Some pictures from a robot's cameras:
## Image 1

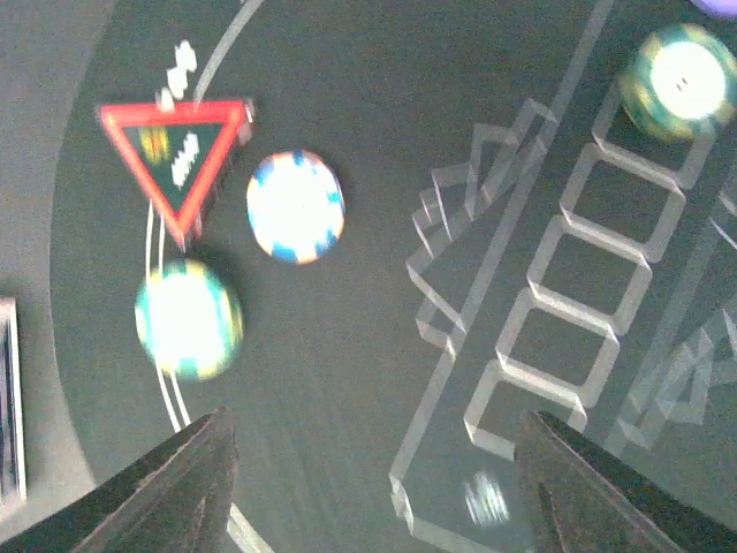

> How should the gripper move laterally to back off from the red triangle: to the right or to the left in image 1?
Right.
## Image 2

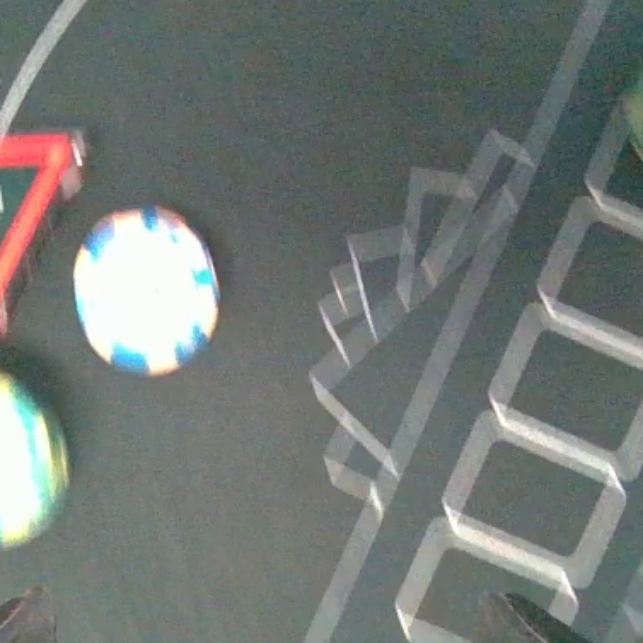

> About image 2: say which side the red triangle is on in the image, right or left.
Left.
